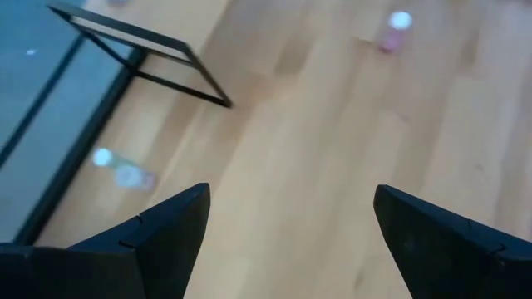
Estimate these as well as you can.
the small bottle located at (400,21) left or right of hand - right
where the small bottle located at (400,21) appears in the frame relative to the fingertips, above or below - above
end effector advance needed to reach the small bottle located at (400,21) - 13.5 inches
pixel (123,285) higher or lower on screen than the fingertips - lower
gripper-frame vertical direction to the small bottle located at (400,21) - up
